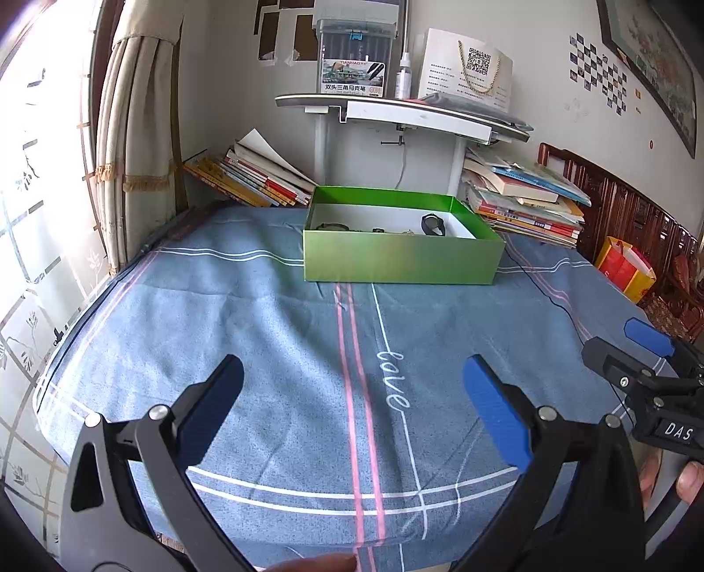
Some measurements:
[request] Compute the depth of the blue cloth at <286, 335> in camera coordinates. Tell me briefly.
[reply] The camera is 10.4 inches from the blue cloth at <286, 335>.
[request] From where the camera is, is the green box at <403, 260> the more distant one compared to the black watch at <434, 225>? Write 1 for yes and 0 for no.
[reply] 0
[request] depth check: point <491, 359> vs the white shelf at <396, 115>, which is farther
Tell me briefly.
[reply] The white shelf at <396, 115>, I'd say.
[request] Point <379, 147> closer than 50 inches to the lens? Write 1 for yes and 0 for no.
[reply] 1
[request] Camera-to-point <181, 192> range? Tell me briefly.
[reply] Roughly 18.4 inches.
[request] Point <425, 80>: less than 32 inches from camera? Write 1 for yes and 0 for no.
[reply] 1
